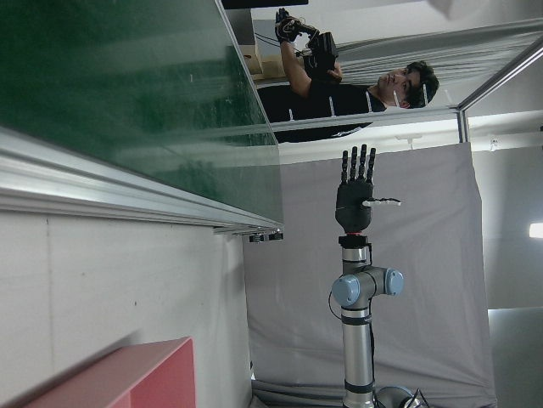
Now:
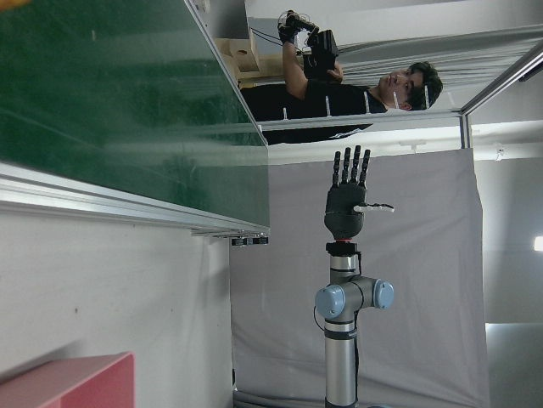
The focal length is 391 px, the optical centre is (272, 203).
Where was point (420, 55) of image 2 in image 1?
[415, 52]
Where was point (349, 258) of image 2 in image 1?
[360, 250]
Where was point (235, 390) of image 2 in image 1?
[253, 379]
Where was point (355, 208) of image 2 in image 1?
[363, 203]
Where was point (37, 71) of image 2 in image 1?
[174, 115]
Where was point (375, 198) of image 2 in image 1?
[381, 193]
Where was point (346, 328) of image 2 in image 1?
[362, 314]
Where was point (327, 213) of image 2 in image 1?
[337, 209]
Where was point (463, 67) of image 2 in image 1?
[457, 62]
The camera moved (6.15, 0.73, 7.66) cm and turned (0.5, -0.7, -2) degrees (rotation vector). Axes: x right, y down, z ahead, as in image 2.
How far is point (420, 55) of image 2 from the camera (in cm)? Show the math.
In image 1: (415, 52)
Lens distortion: small
With the camera's turn undone = (415, 52) rotated by (-0.5, 0.7, 2) degrees = (425, 60)
Disparity in x = 425 - 420 = 5 px, too small to triangulate
Depth ≈ 244.7 cm
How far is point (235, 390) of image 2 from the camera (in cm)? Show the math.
In image 1: (253, 379)
Lens distortion: small
With the camera's turn undone = (253, 379) rotated by (-0.5, 0.7, 2) degrees = (252, 382)
Disparity in x = 252 - 235 = 17 px
Pixels from centre = 252 - 272 = -20 px
Depth = (focal length · move right - pixels from centre · move ahead) / disparity = (391 · 6.15 - (-20) · 7.66) / 17 = (2404.65 - (-153.2)) / 17 = 2557.85 / 17 = 150.5 cm
